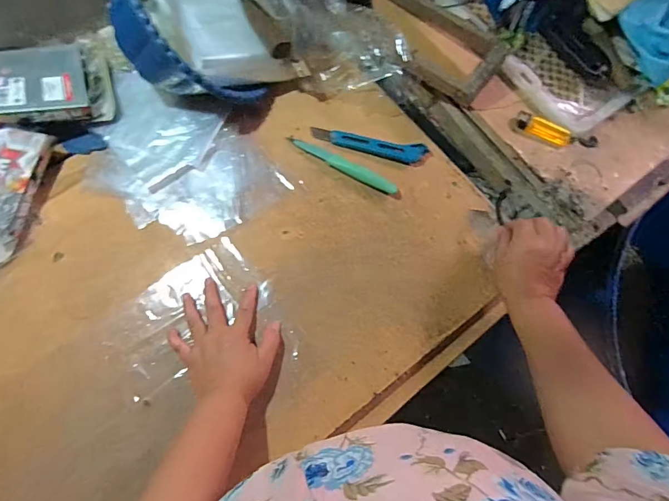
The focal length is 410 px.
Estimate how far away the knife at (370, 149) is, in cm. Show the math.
Edges: (312, 134), (430, 153)
True size parallel to the image plane ≈ 17.3 cm
Apparent size = √((430 − 312)² + (153 − 134)²) = 120 px
Distance = focal length × true size / apparent size = 410 × 17.3 / 120 = 59.1 cm
